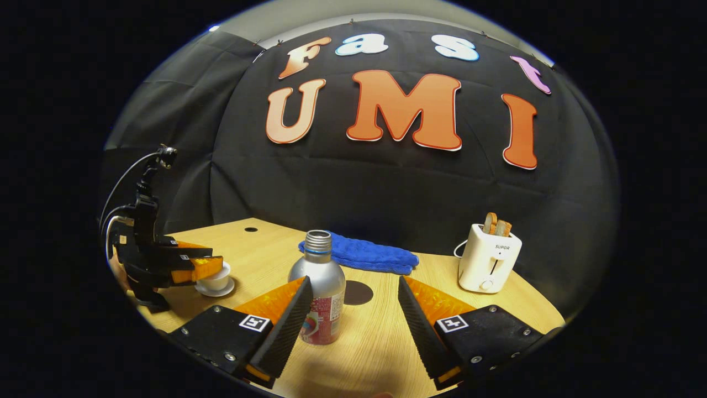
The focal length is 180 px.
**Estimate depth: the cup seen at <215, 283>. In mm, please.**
About 203 mm

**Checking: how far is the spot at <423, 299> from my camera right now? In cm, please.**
About 9.9 cm

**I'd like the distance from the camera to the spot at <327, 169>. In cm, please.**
About 58.5 cm

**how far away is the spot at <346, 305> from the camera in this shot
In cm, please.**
About 27.3 cm

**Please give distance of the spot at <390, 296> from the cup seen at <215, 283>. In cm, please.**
About 33.5 cm

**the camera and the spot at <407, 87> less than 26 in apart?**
Yes

